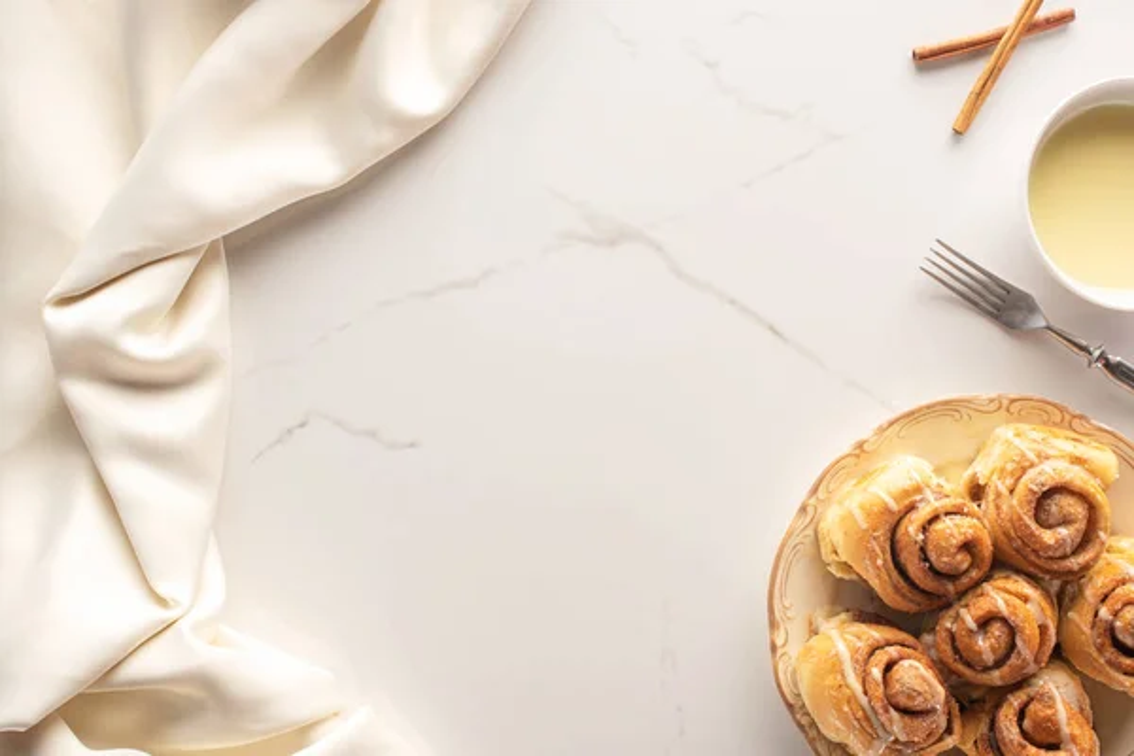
<question>how far away is the point at (1055, 501) from the camera in this shot
Use centimetres. Tell me briefly.</question>
<answer>About 97.0 cm.</answer>
<question>Find the depth of the cinnamon roll located at (906, 537). Use centimetres. Tell me briefly.</question>
<answer>Roughly 97.0 cm.</answer>
<question>How far is the point at (573, 505) from me, looking through this camera in centimetres? Tell me briefly.</question>
<answer>It's roughly 104.7 cm from the lens.</answer>
<question>What's the length of the vector from the point at (235, 240) to the cinnamon roll located at (906, 537) in centimetres? Tell me briefly.</question>
<answer>They're about 39.1 cm apart.</answer>
<question>From this vantage point, how far off is the point at (590, 407) in centimetres? Tell me briefly.</question>
<answer>I'd say 104.9 cm.</answer>
<question>In this picture, how far from the camera is the point at (235, 240) in centimetres? Tell me briefly.</question>
<answer>The point at (235, 240) sits about 104.7 cm away.</answer>
<question>Estimate the true distance between the point at (590, 407) and the point at (1055, 501). Use centimetres. Tell me briefly.</question>
<answer>roughly 25.1 cm</answer>
